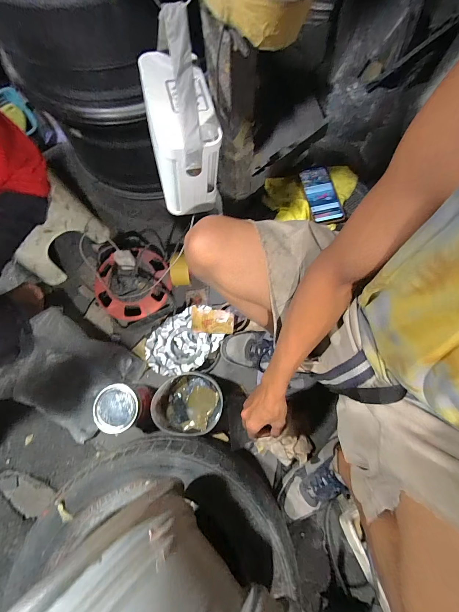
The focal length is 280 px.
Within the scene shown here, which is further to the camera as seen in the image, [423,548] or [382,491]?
[382,491]

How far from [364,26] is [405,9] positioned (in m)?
0.100

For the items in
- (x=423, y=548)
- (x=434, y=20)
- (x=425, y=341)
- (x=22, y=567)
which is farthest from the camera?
(x=434, y=20)

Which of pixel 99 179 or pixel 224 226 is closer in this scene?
pixel 224 226

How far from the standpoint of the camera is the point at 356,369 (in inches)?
16.45

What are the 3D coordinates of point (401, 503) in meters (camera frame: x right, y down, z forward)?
(0.238, 0.273, 0.389)

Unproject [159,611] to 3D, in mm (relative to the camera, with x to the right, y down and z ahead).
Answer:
(-78, 337, 310)

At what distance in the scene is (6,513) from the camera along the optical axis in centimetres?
70.3

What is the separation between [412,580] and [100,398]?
59.8 centimetres

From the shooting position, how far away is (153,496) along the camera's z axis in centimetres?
39.9

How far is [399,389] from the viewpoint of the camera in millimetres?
391

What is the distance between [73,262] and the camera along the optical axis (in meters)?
0.875

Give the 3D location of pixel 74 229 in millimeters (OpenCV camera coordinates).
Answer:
(-413, -204, 749)

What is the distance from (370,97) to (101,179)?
75.7 cm

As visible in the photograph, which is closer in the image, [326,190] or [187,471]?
[187,471]

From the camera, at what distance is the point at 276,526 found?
542mm

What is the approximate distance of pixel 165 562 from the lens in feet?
1.129

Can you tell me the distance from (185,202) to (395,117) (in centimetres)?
56.0

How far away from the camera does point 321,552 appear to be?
650 millimetres

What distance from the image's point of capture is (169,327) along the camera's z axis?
0.751 metres

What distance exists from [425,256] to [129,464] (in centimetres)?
60.3

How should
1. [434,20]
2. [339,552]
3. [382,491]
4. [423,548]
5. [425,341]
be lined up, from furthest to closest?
1. [434,20]
2. [339,552]
3. [382,491]
4. [423,548]
5. [425,341]

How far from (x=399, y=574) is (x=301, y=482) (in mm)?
296
